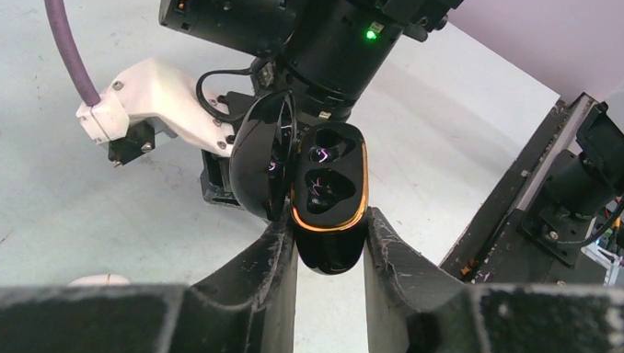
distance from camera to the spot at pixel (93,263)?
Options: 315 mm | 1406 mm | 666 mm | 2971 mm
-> 315 mm
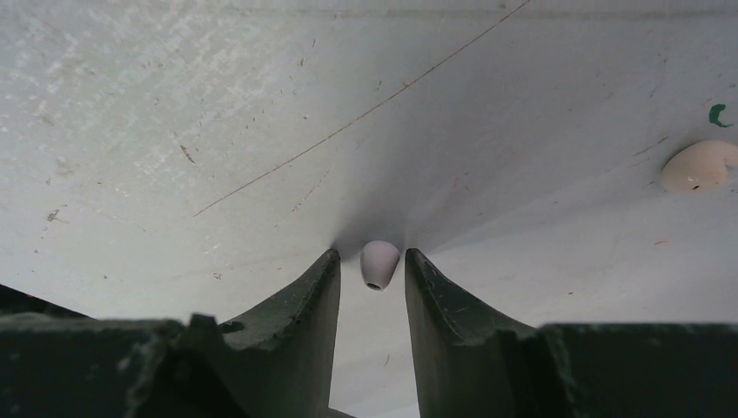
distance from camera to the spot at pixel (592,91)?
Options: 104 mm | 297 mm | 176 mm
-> 104 mm
